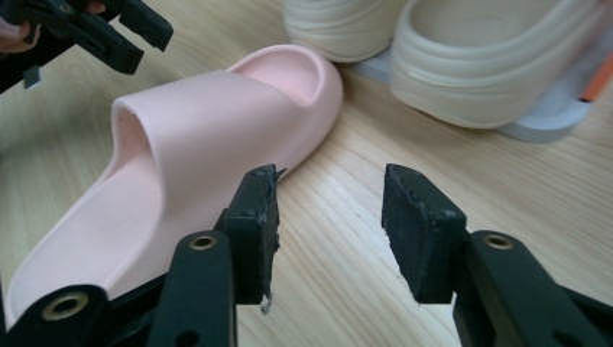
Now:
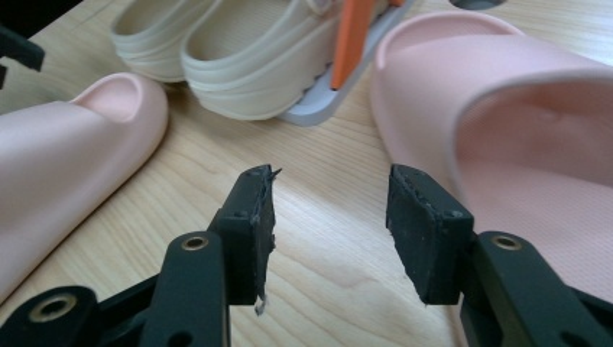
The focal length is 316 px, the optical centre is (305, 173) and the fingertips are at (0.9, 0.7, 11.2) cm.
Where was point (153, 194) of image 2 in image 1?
[322, 195]
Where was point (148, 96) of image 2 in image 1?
[329, 77]
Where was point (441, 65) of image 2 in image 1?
out of view
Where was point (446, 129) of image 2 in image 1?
out of view
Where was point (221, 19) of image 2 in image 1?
out of view
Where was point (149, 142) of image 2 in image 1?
[322, 133]
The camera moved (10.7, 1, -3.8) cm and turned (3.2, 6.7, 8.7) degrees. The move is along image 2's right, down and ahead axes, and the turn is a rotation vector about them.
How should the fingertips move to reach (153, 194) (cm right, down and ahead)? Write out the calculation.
Match in image 1: (322, 195)
Lens distortion: small
Corrected for the turn = (322, 195) rotated by (-3.2, -6.7, -8.7) degrees = (290, 213)
Disparity in x = 290 - 153 = 137 px
Pixels from centre = 290 - 305 = -15 px
Depth = (focal length × move right - pixels from centre × move ahead) / disparity = (316 × 10.7 - (-15) × (-3.8)) / 137 = (3381.2 - 57) / 137 = 3324.2 / 137 = 24.3 cm
Right of the camera = (x - centre x) × depth / focal length = (153 - 305) × 24.3 / 316 = -11.7 cm
Down from the camera = (y - centre y) × depth / focal length = (194 - 173) × 24.3 / 316 = 1.6 cm
Offset = (right, down, depth) - fingertips = (-11.7, 1.6, 24.3) - (0.9, 0.7, 11.2) = (-12.6, 0.9, 13.1) cm
If I closed now, would that point be between the fingertips? no
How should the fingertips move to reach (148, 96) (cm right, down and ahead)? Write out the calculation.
Match in image 1: (329, 77)
Lens distortion: small
Corrected for the turn = (329, 77) rotated by (-3.2, -6.7, -8.7) degrees = (279, 96)
Disparity in x = 279 - 148 = 131 px
Pixels from centre = 279 - 305 = -26 px
Depth = (focal length × move right - pixels from centre × move ahead) / disparity = (316 × 10.7 - (-26) × (-3.8)) / 131 = (3381.2 - 98.8) / 131 = 3282.4 / 131 = 25.1 cm
Right of the camera ≈ -12.7 cm
Down from the camera ≈ -6.2 cm
Offset = (right, down, depth) - fingertips = (-12.7, -6.2, 25.1) - (0.9, 0.7, 11.2) = (-13.6, -6.9, 13.9) cm
If I closed now, would that point be between the fingertips? no
